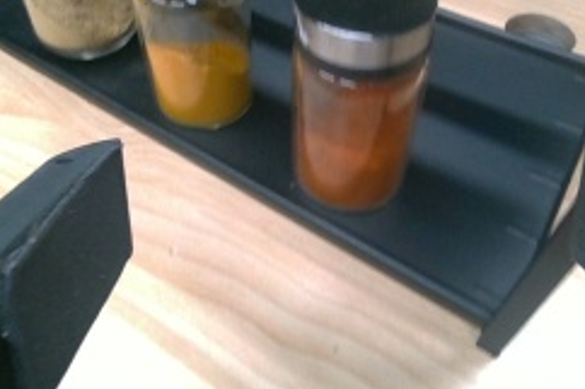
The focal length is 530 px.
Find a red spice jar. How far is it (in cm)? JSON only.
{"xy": [361, 85], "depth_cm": 19.7}
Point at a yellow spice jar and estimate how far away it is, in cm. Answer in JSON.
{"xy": [189, 18], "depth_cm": 23.9}
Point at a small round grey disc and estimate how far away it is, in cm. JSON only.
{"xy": [540, 32], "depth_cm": 37.2}
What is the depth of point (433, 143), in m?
0.285
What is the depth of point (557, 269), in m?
0.166
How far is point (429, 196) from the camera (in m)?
0.261
